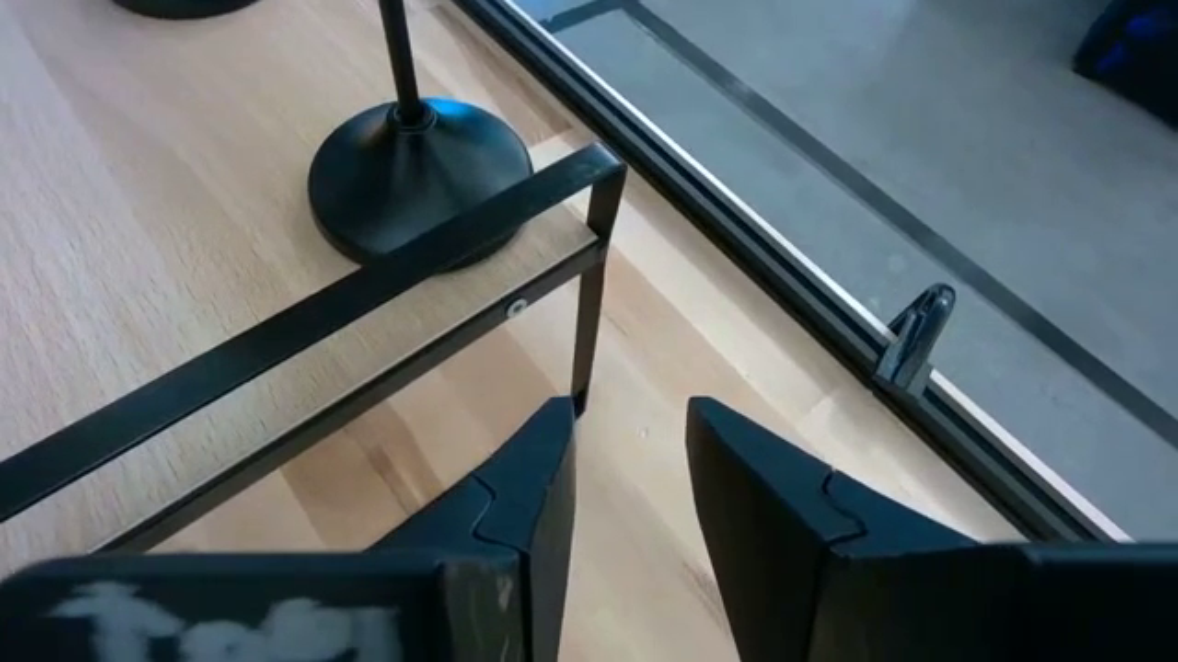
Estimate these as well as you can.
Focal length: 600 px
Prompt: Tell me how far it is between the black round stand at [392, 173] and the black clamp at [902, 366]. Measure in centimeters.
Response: 26.4

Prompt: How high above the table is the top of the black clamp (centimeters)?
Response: 3.9

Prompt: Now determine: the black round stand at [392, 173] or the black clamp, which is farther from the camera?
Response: black clamp

